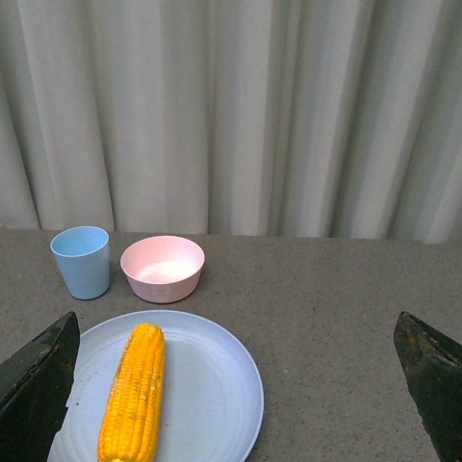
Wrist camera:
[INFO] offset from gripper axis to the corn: left by 0.064 m; down by 0.226 m
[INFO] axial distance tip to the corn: 0.119 m
